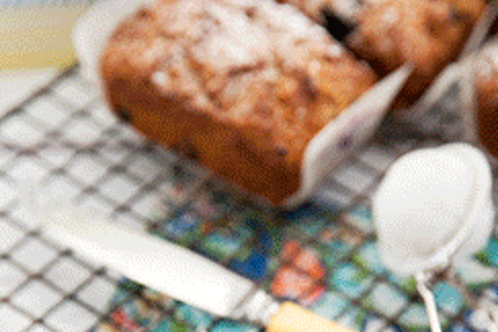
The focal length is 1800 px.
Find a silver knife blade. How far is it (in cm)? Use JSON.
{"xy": [154, 263], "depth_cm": 51.4}
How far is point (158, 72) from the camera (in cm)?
55.0
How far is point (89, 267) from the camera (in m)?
0.535
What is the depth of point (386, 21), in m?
0.559
